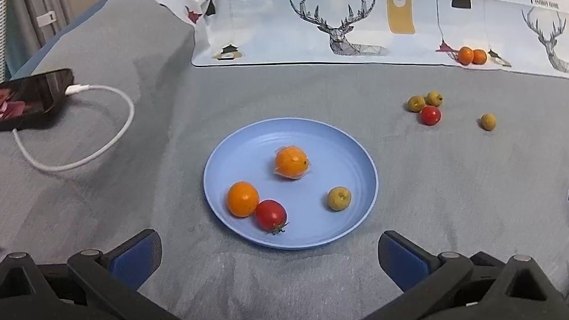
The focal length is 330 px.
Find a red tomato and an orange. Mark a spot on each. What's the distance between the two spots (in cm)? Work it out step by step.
Red tomato: at (270, 214), depth ≈ 33.1 cm
Orange: at (242, 198), depth ≈ 34.1 cm
Difference in the image plane ≈ 3.2 cm
Depth difference = 34.1 - 33.1 = 1.0 cm
Total distance = √(difference in the image plane² + depth difference²) = √(3.2² + 1.0²) = 3.4 cm
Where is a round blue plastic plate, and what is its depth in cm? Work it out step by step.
Pixel: (340, 161)
Edges: (203, 183), (378, 183)
Apparent span = 378 - 203 = 175 px
Physical span ≈ 19.5 cm
Distance from the camera = focal length × physical span / apparent span = 330 × 19.5 / 175 = 36.8 cm
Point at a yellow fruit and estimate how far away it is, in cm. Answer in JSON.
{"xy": [417, 103], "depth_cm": 48.6}
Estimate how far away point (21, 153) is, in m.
0.214
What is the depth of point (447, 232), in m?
0.330
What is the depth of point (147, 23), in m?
0.435
